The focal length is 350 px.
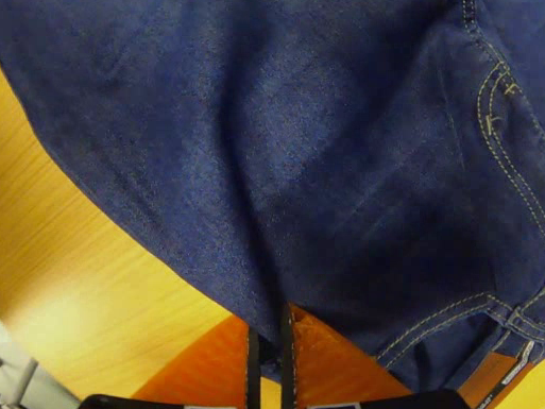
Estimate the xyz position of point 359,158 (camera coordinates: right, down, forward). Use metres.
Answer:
(0.034, -0.020, 0.130)

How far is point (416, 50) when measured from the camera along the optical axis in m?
0.121

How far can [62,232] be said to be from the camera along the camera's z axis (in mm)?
143

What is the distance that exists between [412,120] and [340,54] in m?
0.042

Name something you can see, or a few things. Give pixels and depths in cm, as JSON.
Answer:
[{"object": "jeans", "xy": [277, 79], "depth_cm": 12.3}]

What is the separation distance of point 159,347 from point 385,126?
0.532ft

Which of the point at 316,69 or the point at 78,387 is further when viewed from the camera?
the point at 78,387

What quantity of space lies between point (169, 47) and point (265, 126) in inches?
2.17

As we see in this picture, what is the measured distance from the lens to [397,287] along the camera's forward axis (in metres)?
0.138

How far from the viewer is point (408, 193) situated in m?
0.133

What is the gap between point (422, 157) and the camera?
0.426 ft

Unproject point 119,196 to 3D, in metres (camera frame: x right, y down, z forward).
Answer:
(-0.065, -0.003, 0.135)

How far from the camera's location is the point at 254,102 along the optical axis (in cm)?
12.5

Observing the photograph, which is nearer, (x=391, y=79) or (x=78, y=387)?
(x=391, y=79)

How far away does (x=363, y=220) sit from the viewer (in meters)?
0.135

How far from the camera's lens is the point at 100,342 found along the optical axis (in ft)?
0.526

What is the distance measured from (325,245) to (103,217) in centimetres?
9.8
